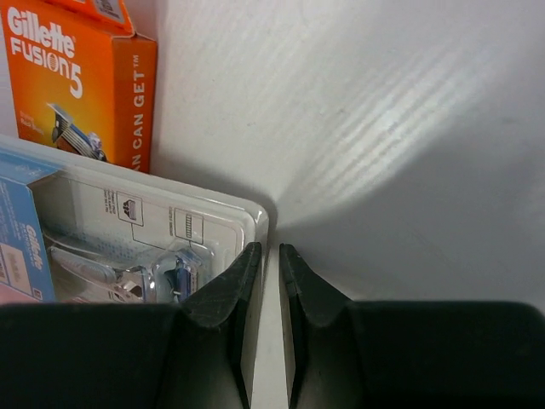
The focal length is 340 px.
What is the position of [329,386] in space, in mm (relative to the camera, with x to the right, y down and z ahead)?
(8, 25, 46)

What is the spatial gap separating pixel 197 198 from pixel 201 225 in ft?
0.040

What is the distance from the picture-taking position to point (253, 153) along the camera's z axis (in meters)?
0.149

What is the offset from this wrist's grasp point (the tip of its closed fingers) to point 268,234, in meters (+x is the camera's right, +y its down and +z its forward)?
(0.002, -0.004, 0.007)

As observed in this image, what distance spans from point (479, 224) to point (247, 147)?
9.4 cm

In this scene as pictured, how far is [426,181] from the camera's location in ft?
0.367

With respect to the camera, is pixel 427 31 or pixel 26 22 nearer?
pixel 427 31

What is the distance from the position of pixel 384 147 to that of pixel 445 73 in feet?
0.094

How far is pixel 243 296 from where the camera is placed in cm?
8.9

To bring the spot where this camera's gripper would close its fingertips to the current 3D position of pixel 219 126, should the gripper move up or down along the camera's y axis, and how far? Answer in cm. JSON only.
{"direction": "up", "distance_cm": 5.4}

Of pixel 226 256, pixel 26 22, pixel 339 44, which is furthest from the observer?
pixel 26 22

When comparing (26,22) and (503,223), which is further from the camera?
(26,22)

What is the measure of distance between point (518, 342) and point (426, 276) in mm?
96

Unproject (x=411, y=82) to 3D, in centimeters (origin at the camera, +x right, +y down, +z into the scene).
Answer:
(4.5, -3.9, 10.6)

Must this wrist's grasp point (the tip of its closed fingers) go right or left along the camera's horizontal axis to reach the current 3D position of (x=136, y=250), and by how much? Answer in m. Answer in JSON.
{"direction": "left", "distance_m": 0.065}

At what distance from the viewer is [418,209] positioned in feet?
0.379

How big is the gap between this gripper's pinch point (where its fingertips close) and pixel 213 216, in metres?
0.026

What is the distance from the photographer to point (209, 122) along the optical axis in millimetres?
158

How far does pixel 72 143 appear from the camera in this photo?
18.9 centimetres

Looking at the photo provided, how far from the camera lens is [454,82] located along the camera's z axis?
0.099 metres

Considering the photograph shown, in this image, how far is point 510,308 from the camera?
3.4cm

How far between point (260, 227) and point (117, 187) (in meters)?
0.074

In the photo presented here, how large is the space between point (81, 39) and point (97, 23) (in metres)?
0.012

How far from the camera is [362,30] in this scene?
0.360ft

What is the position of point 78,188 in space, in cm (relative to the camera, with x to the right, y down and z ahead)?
(-9.8, -0.8, 17.0)

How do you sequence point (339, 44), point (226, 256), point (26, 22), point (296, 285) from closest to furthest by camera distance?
point (296, 285)
point (339, 44)
point (226, 256)
point (26, 22)

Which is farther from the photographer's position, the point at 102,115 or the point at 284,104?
the point at 102,115
